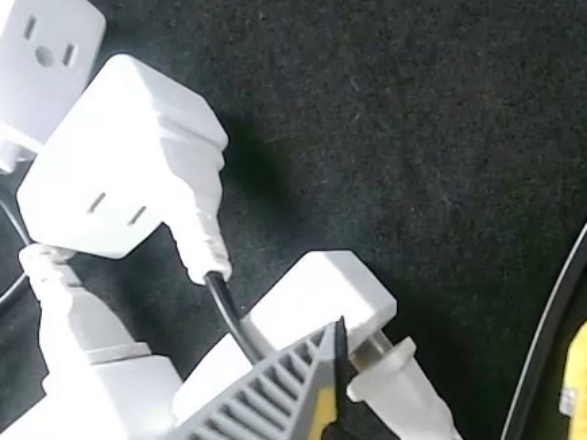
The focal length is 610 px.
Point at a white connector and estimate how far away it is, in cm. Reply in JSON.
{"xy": [132, 162], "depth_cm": 14.4}
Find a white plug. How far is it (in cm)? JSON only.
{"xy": [27, 34], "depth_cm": 15.8}
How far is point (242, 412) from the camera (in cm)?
9.6
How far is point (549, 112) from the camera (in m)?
0.15
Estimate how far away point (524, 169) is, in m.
0.15
